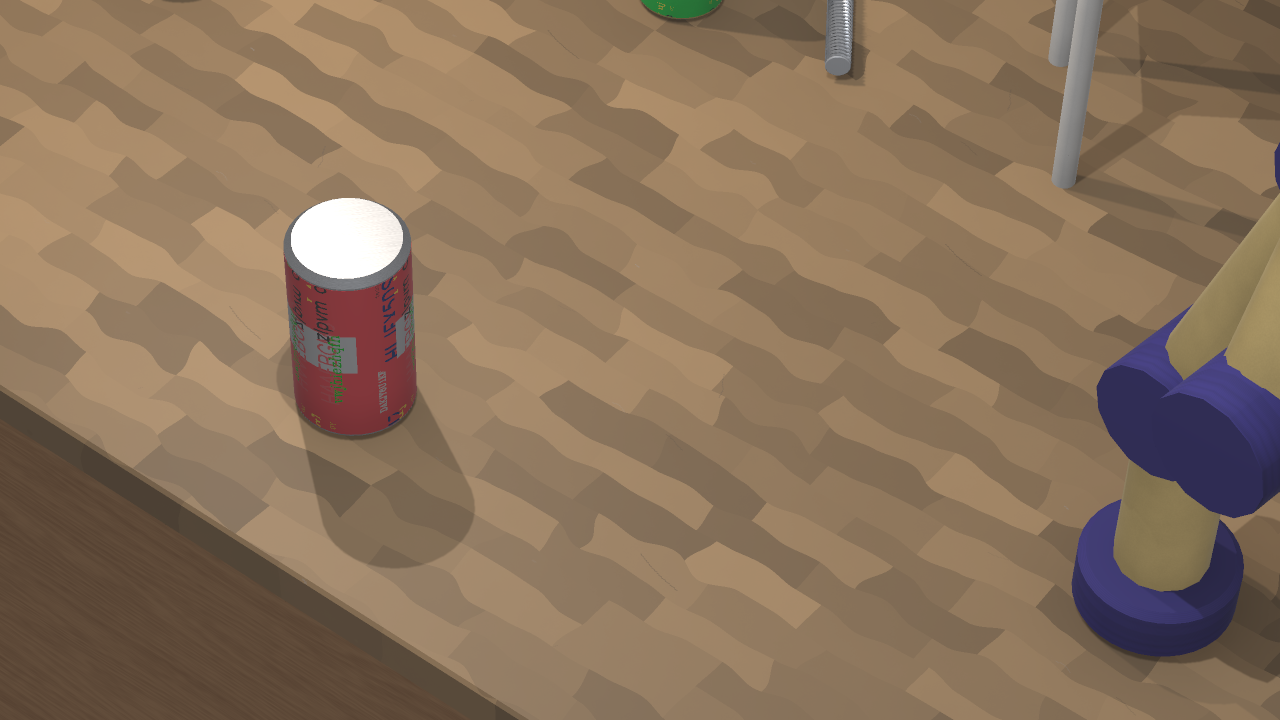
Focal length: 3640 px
<question>From where the camera is, is pixel <0, 561> the more distant one compared to pixel <1234, 325>?
A) Yes
B) No</question>
<answer>A)</answer>
<question>Estimate depth: the can at <351, 315>.
A) 3.7 feet
B) 6.2 feet</question>
<answer>B)</answer>
<question>Give me the depth of pixel <1176, 304>.
A) 6.6 feet
B) 3.5 feet</question>
<answer>A)</answer>
<question>Depth reading at pixel <852, 325>?
A) 6.6 feet
B) 4.5 feet</question>
<answer>A)</answer>
<question>i need the depth for pixel <1123, 664>
A) 3.0 feet
B) 2.1 feet
C) 4.3 feet
D) 6.1 feet</question>
<answer>D)</answer>
